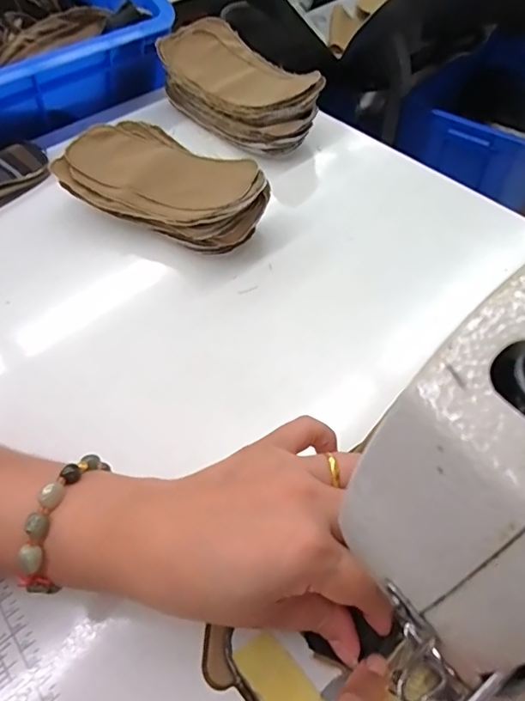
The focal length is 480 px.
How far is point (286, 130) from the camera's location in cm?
48.1

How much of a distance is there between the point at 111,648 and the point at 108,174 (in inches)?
14.79

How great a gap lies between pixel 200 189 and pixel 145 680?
0.358 meters

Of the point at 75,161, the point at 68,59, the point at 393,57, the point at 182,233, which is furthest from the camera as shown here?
the point at 393,57

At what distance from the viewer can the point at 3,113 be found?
50.6 centimetres

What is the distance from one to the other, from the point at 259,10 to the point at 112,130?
6.030ft

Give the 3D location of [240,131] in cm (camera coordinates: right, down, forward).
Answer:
(-2.3, -23.0, 50.4)

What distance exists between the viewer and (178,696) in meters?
0.241

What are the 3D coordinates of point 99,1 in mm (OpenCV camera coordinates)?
(-206, -441, 605)

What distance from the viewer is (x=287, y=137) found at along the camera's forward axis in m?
0.485

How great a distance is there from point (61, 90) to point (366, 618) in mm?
583

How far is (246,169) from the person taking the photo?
418mm

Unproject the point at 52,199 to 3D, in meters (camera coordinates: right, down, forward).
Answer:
(-0.210, -0.151, 0.480)

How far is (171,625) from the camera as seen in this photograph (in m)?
0.258

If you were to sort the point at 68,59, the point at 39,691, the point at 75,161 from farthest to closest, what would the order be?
the point at 68,59 > the point at 75,161 > the point at 39,691

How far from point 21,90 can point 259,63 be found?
26.0 centimetres

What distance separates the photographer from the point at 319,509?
0.206 metres

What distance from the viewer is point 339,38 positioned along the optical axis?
2.774ft

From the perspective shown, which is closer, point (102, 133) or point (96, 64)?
point (102, 133)

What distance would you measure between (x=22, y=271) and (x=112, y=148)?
0.150 metres

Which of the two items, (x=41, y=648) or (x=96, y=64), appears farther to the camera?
(x=96, y=64)

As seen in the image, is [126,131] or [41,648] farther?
[126,131]

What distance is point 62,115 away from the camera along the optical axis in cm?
56.4
